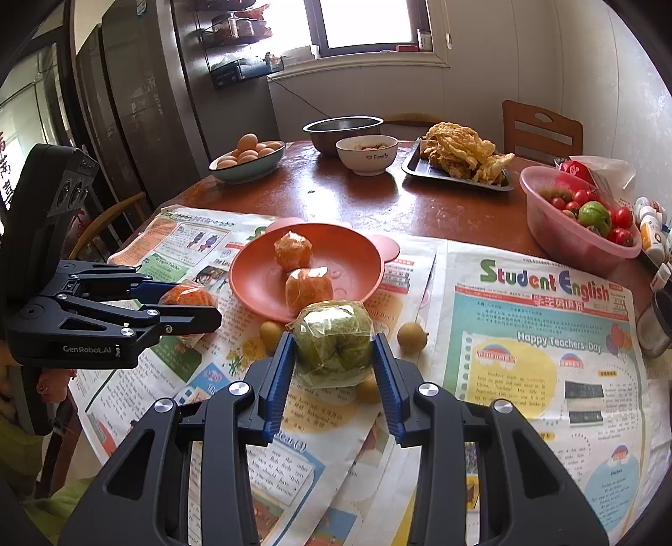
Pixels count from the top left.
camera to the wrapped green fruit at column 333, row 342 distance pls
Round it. Approx. 10 cm.
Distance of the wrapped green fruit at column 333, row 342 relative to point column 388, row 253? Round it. Approx. 16 cm.
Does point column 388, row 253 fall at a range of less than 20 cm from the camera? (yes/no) No.
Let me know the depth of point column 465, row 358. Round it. Approx. 18 cm.
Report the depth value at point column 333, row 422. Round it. Approx. 16 cm.
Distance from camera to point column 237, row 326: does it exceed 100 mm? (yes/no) Yes.
